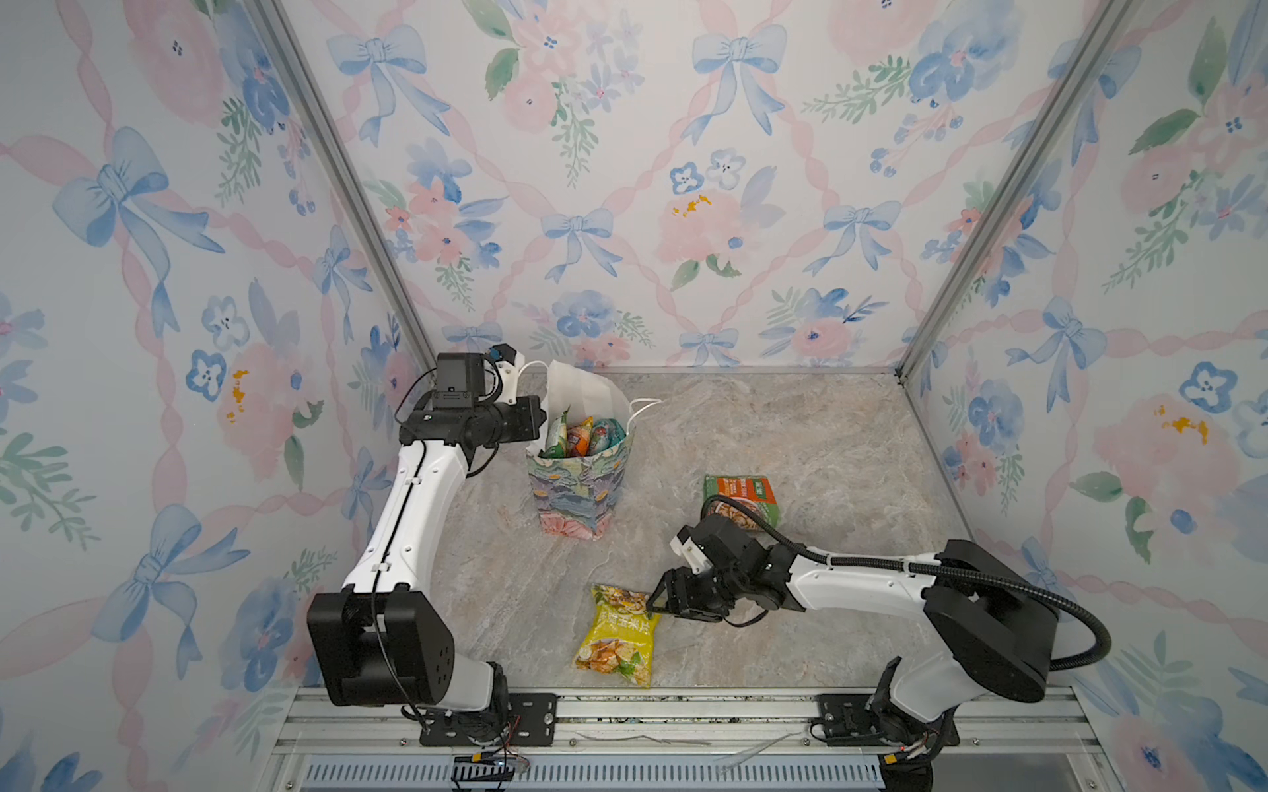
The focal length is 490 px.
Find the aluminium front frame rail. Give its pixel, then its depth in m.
(607, 740), 0.742 m
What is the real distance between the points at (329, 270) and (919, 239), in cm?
112.8
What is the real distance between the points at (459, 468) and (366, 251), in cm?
65.6
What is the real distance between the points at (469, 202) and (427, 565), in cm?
73.8
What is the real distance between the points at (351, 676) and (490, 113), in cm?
83.7
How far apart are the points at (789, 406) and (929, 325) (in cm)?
36.3
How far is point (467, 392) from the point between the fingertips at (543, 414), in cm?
21.8
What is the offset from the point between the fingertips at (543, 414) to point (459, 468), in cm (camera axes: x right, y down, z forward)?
-4.0, 6.5, -27.5
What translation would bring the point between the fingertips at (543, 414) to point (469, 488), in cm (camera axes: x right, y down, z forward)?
-19.1, 14.9, 19.2
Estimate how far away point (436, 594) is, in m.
0.880
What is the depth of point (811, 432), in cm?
112.4
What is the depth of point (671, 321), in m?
1.159
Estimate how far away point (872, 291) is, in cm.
109.3
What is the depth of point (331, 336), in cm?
87.3
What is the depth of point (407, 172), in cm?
89.1
